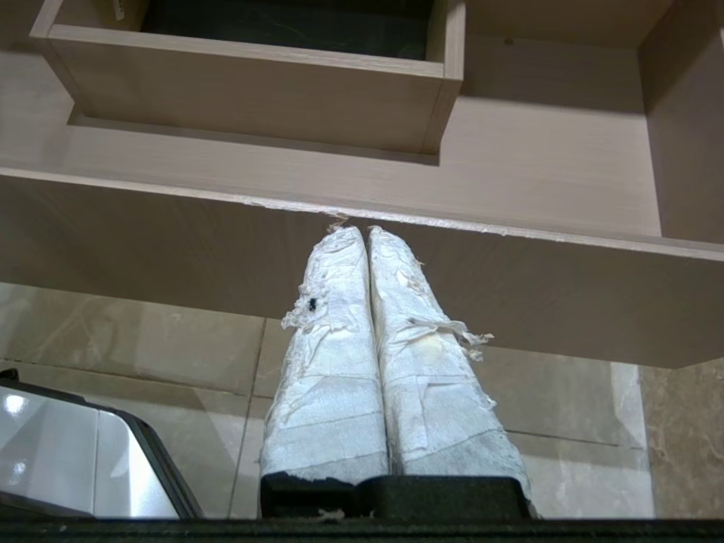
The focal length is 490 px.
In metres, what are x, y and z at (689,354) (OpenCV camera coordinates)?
(0.279, 0.071, 0.438)

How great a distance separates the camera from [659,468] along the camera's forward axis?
0.641m

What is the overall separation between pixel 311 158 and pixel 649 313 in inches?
13.23

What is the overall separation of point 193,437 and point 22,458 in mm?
242

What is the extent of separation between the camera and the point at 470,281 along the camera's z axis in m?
0.339

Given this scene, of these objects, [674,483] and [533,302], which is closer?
[533,302]

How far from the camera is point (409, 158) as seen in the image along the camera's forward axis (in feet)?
1.738

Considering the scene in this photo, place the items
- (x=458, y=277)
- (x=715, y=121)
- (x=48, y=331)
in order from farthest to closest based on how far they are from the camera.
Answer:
(x=48, y=331), (x=715, y=121), (x=458, y=277)

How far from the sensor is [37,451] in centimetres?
39.5

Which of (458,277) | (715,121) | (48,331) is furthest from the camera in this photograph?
(48,331)

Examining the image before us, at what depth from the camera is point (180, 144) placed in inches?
20.05

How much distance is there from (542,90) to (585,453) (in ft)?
1.508

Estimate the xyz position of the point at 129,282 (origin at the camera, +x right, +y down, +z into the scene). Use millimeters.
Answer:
(-209, 10, 422)

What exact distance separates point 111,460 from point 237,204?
0.277m

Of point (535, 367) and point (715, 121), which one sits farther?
point (535, 367)

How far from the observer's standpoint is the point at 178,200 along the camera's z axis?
0.953ft

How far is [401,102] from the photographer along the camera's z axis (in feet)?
1.524

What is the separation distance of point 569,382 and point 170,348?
550 millimetres

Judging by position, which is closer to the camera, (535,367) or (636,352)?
(636,352)

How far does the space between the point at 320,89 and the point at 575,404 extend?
52.7 centimetres

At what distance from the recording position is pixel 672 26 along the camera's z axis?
1.778 ft

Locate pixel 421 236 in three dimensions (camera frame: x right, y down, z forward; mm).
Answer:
(34, -21, 288)

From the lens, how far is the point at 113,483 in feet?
1.315
